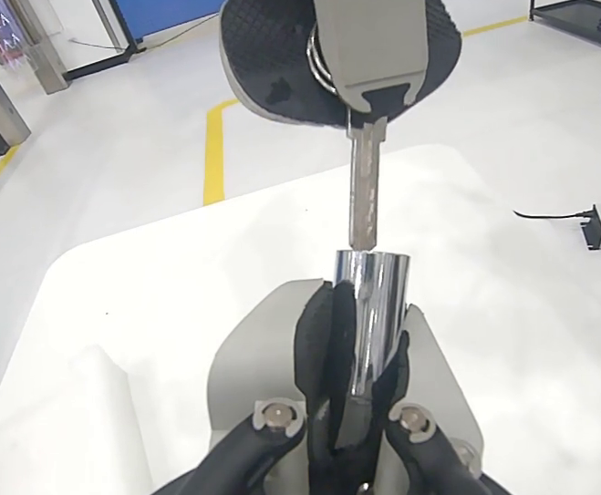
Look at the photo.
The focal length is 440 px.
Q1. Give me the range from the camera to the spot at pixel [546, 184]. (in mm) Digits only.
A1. 1565

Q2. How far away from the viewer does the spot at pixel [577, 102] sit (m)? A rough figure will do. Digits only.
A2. 1.97

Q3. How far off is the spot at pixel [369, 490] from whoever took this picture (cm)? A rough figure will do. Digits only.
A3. 10

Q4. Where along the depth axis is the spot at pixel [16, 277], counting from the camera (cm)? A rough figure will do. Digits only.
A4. 200

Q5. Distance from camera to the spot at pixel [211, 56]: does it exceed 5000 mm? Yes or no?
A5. No.

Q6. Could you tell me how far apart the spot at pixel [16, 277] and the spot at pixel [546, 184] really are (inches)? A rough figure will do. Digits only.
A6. 88

